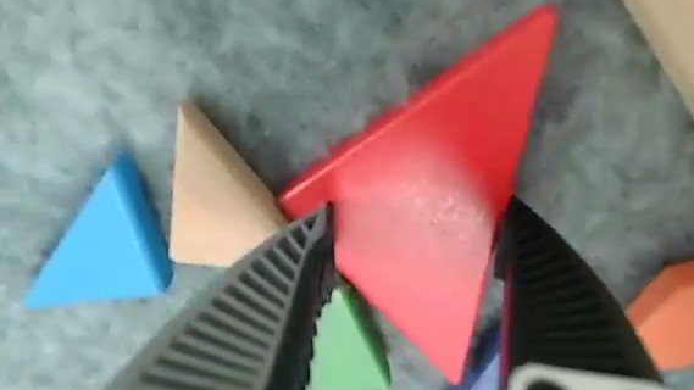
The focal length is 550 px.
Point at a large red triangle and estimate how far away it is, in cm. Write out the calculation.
Position in the image: (427, 189)
Endpoints: (331, 148), (510, 197)
Apparent size = √((510 - 331)² + (197 - 148)²) = 186 px
Actual size ≈ 3.9 cm
Distance = focal length × actual size / apparent size = 550 × 3.9 / 186 = 11.5 cm
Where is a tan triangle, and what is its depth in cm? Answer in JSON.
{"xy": [209, 189], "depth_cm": 11.4}
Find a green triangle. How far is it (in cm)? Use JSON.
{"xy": [350, 357], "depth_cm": 13.1}
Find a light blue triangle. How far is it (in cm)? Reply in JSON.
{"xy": [104, 243], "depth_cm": 11.8}
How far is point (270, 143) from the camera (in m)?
0.113
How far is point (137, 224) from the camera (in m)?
0.117
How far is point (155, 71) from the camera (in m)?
0.105
